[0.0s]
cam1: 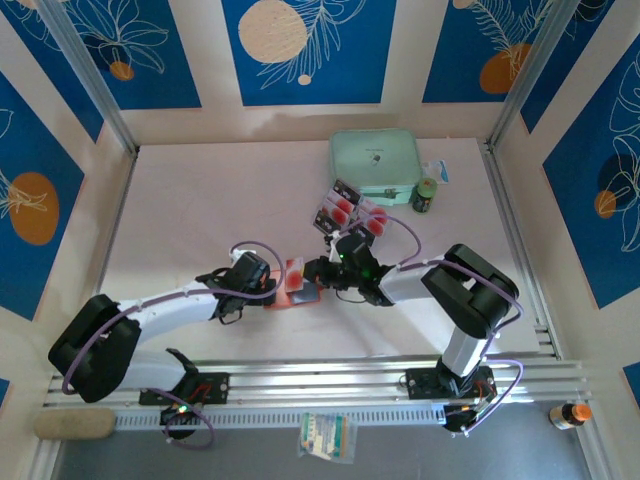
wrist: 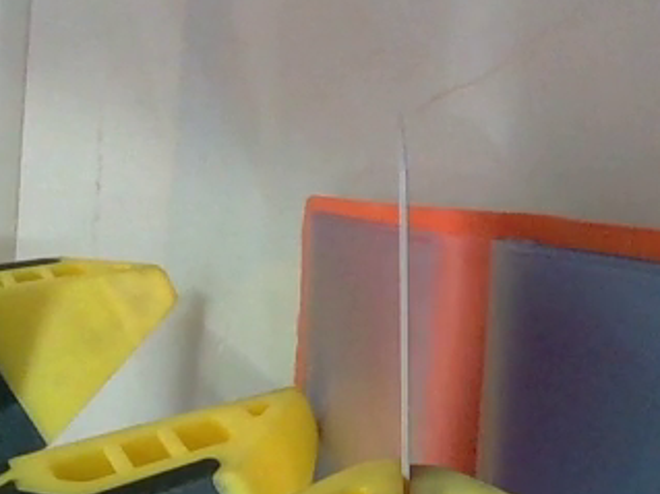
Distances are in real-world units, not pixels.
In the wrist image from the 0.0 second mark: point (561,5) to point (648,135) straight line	31 millimeters
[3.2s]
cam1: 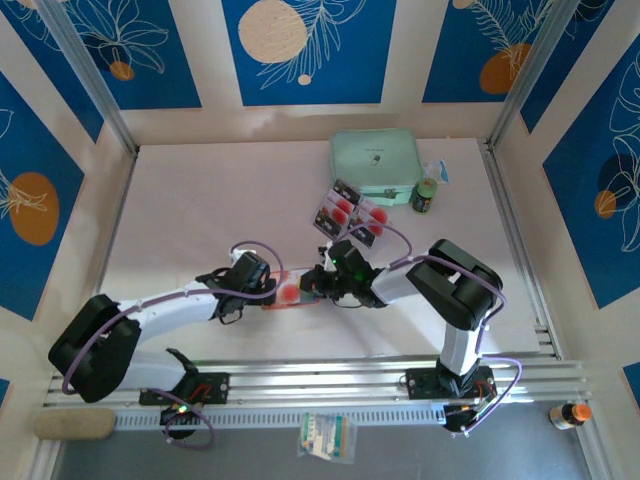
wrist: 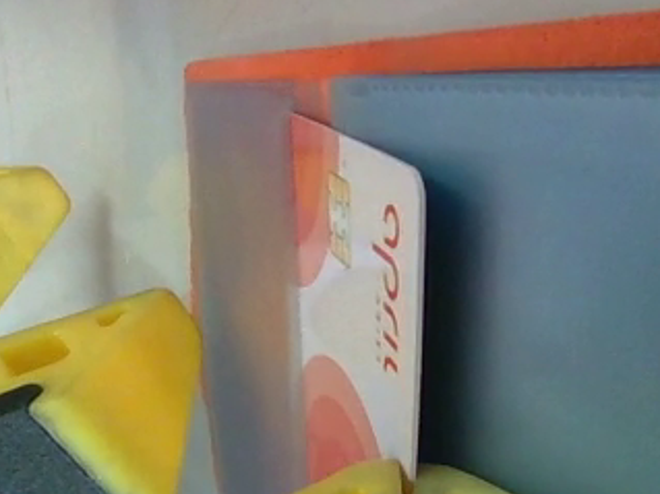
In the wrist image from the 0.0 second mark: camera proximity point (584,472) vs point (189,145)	point (584,472)
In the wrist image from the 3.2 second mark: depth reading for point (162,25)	185 millimeters
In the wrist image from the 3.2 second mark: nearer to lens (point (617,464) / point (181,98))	point (617,464)
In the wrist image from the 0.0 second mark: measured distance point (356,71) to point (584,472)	110 millimeters
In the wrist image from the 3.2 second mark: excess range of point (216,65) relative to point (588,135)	89 millimeters
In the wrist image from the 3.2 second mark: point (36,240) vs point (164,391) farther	point (36,240)
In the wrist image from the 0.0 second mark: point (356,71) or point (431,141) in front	point (431,141)
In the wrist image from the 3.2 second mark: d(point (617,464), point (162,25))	146 millimeters
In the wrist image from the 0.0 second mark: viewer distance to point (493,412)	139 millimeters
